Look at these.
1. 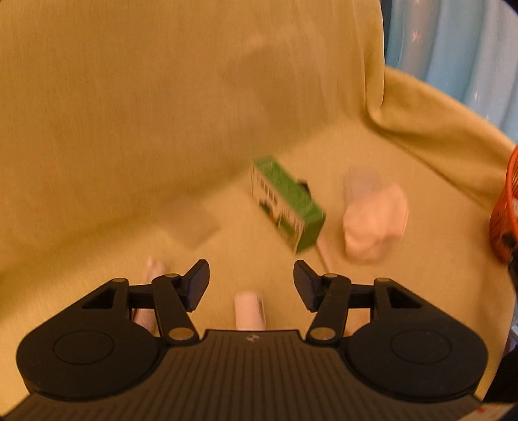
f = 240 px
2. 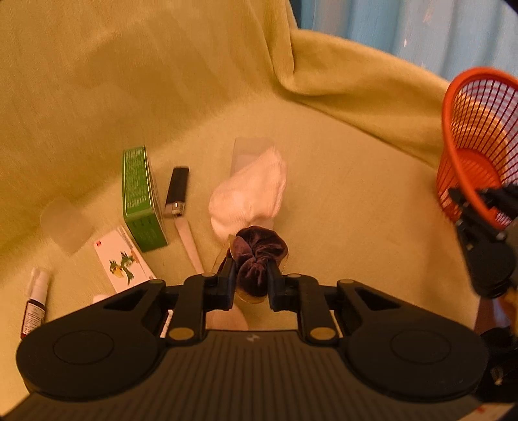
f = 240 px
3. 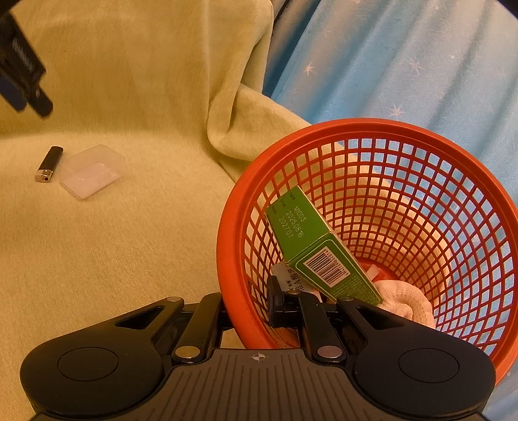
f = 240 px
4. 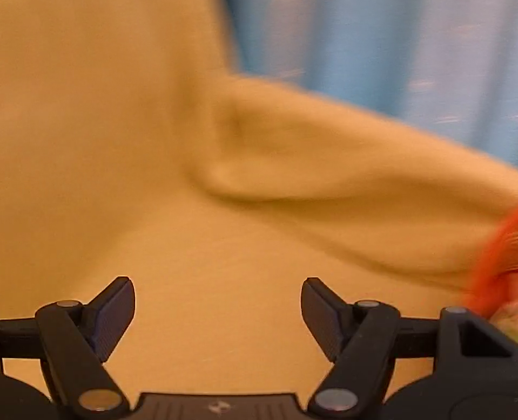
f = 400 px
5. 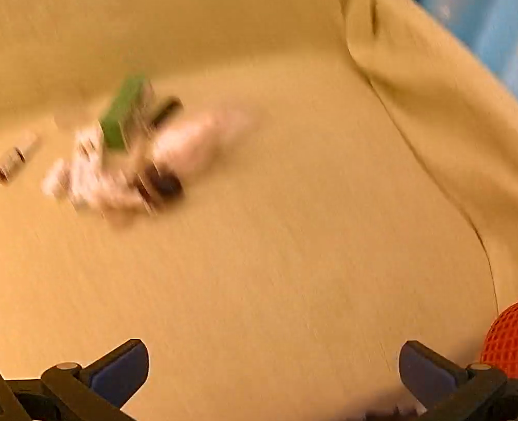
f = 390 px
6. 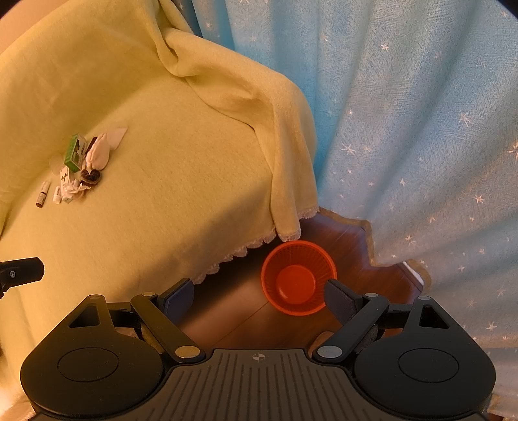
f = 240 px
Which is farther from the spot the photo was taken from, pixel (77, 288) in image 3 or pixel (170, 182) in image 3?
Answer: I'd go with pixel (170, 182) in image 3.
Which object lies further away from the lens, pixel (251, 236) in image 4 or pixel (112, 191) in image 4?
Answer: Pixel (251, 236) in image 4 lies farther out.
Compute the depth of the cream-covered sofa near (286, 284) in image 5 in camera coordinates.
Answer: Roughly 17.2 in from the viewpoint.
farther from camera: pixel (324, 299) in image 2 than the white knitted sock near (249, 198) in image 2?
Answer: No.
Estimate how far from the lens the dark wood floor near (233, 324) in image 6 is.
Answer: It's 26.1 in away.
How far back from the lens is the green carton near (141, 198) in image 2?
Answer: Estimated at 8.3 in.
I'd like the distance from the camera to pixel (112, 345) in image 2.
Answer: It's about 2.0 in away.
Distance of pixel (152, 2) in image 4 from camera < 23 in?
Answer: Yes.
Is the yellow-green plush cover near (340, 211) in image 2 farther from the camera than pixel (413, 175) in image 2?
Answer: No.
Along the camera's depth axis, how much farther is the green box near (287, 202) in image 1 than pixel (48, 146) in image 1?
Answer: Around 3.6 in, I think.
